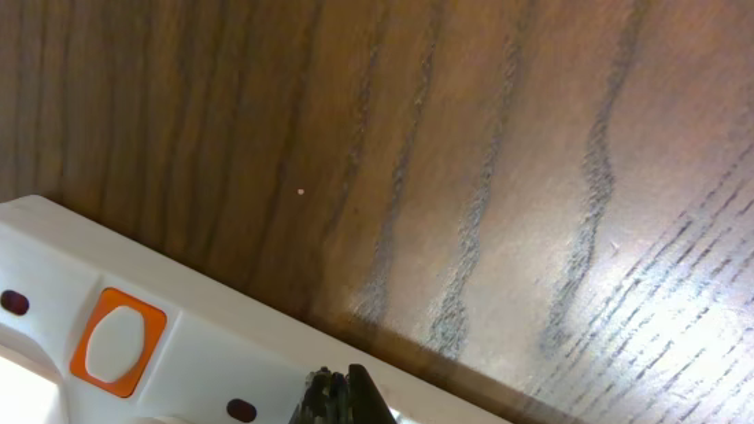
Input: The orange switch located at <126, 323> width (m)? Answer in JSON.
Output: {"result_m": 0.015}
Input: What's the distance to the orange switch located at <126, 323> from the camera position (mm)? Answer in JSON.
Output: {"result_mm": 96}
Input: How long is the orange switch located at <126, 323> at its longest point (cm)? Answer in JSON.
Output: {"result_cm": 2.2}
